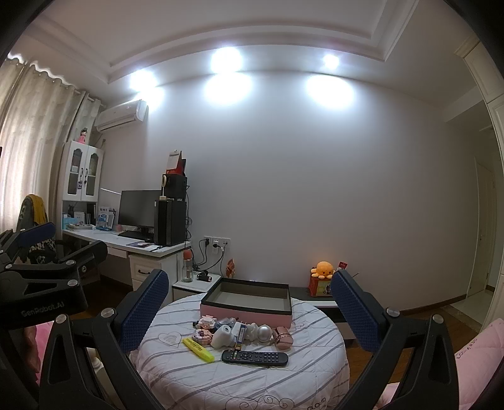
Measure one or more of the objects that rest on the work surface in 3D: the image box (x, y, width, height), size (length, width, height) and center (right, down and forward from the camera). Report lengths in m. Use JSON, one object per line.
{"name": "yellow highlighter", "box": [182, 338, 33, 24], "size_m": [0.098, 0.018, 0.015], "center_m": [-0.125, 0.335, 0.345]}

